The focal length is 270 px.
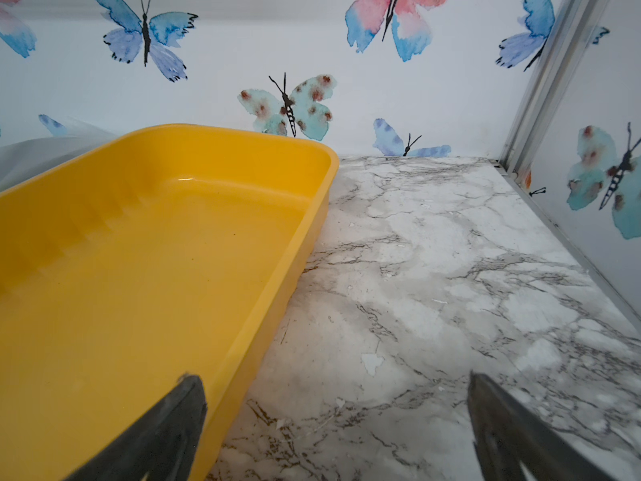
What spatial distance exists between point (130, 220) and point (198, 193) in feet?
0.250

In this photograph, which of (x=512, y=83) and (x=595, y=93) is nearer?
(x=595, y=93)

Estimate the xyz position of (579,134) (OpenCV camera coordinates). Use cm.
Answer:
(34.5, -13.2, 34.5)

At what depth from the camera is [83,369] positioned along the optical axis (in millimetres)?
190

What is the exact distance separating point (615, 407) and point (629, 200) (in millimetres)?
234

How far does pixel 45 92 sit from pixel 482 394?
0.650 metres

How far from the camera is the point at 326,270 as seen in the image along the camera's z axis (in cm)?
25.2

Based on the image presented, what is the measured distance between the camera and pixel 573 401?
172mm

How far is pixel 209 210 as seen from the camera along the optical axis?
316 mm

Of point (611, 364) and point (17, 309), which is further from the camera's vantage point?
point (17, 309)

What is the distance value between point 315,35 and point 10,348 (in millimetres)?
429

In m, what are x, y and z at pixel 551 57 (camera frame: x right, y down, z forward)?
(0.318, -0.234, 0.356)

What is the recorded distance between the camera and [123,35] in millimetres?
383

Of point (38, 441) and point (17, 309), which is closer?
point (38, 441)

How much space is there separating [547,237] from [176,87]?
534mm

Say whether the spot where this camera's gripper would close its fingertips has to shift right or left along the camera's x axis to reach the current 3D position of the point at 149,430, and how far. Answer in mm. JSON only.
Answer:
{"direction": "left", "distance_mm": 48}

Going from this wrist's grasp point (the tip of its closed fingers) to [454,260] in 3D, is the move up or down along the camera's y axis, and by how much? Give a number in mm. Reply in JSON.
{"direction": "up", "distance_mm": 32}

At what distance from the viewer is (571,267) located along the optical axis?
25.7cm

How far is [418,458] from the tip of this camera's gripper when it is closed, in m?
0.102

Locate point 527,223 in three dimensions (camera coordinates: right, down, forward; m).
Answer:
(0.243, -0.018, 0.306)

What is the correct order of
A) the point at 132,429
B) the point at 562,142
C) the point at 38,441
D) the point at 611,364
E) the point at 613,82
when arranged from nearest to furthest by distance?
the point at 132,429
the point at 38,441
the point at 611,364
the point at 613,82
the point at 562,142

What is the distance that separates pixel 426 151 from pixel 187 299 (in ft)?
1.342

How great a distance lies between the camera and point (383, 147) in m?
0.448

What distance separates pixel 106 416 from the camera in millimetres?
170

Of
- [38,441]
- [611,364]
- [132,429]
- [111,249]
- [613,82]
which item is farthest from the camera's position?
[613,82]

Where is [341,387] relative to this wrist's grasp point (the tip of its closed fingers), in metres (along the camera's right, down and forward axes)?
(0.010, 0.041, 0.084)

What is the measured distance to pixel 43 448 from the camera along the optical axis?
15.9cm
